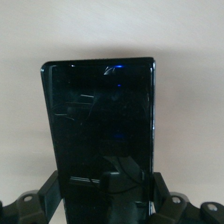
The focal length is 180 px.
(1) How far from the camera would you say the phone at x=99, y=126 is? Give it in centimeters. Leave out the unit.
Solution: 11.6
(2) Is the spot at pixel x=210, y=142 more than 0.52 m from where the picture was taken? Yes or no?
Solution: no
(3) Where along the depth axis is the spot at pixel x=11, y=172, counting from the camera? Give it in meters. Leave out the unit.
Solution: 0.264
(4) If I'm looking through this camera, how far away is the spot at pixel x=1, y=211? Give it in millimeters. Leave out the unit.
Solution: 107
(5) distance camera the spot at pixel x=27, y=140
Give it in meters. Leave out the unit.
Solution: 0.241
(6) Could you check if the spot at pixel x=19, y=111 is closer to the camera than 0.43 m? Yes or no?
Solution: yes
